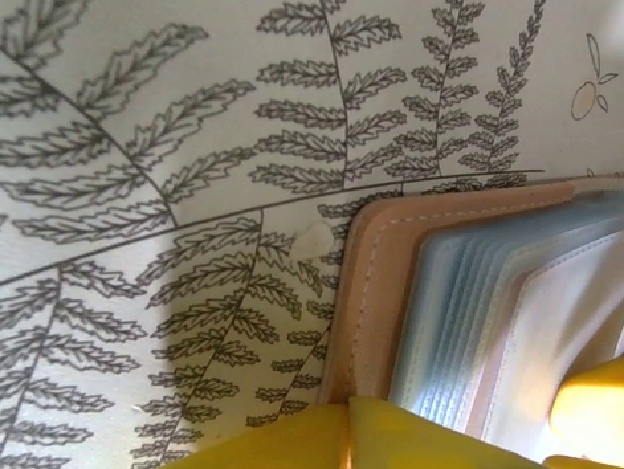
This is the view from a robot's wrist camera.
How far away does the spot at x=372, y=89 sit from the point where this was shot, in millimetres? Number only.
70
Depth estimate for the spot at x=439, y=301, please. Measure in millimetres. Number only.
84
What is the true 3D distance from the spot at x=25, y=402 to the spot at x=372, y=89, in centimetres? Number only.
5.7
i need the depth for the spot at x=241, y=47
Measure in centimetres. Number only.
5.7
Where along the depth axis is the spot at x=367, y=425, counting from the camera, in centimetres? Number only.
7.8
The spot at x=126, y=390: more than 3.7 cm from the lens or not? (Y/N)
Y
